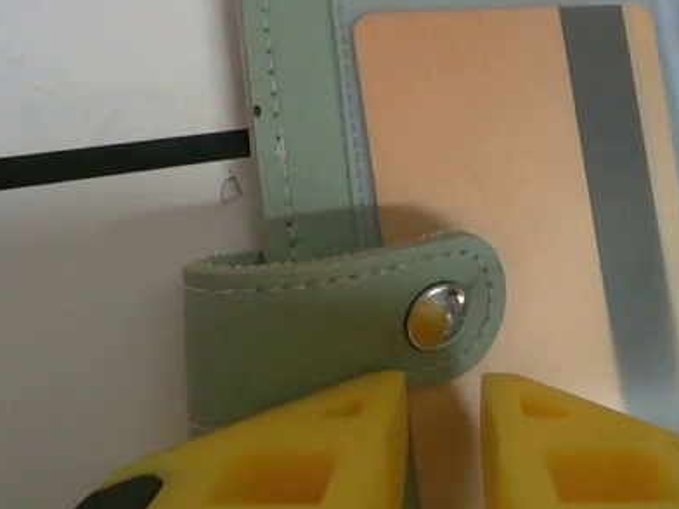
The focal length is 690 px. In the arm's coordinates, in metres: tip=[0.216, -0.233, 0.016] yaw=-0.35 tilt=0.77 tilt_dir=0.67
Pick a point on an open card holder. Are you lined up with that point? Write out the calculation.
Open card holder: pixel (298, 80)
Where the gripper would land if lowered vertically: (438, 402)
Offset right in the picture ≈ -0.021 m
Offset up in the picture ≈ 0.043 m
Picture right, in the arm's axes = (cos(yaw), sin(yaw)) = (cos(-0.35), sin(-0.35)) = (0.939, -0.343)
Picture up, in the arm's axes = (-sin(yaw), cos(yaw)) = (0.343, 0.939)
Move = offset right × picture right + offset up × picture up = -0.021 × (0.939, -0.343) + 0.043 × (0.343, 0.939) = (-0.005, 0.048) m
New position = tip + move = (0.216, -0.233) + (-0.005, 0.048) = (0.211, -0.185) m
Distance to move = √((-0.005)² + 0.048²) = 0.048 m
Lined up (within 0.02 m)? 0.048 ≥ 0.02, so no
